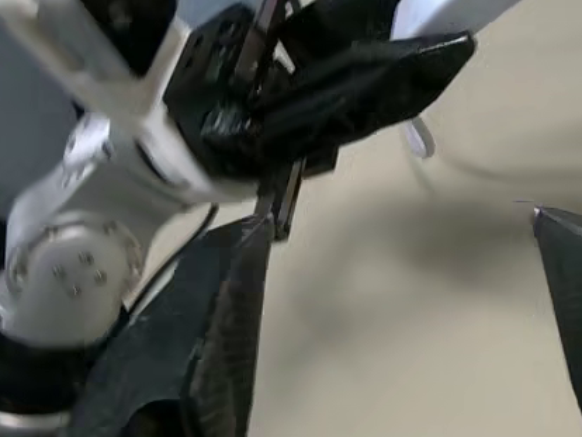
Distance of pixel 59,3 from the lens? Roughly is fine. 0.14 m.
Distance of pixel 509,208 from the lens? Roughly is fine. 0.25 m.
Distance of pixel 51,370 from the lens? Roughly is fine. 0.26 m.
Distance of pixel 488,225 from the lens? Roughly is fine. 0.25 m.
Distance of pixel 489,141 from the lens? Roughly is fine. 0.28 m.
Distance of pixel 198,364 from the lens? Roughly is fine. 0.06 m.
